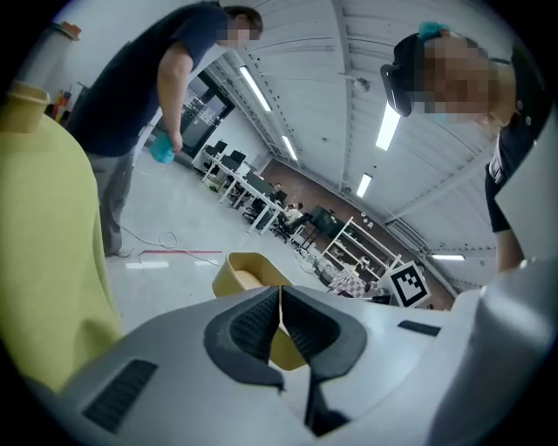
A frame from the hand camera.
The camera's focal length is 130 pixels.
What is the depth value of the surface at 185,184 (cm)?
roughly 231 centimeters
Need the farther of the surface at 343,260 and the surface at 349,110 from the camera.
the surface at 343,260
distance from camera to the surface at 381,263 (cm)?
roughly 327 centimeters
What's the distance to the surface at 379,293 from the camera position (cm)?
roughly 16 centimeters
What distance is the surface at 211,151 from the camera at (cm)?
roughly 347 centimeters
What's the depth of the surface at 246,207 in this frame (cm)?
roughly 439 centimeters
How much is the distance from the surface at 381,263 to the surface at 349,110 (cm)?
roughly 401 centimeters
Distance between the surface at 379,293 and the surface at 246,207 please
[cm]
roughly 446 centimeters
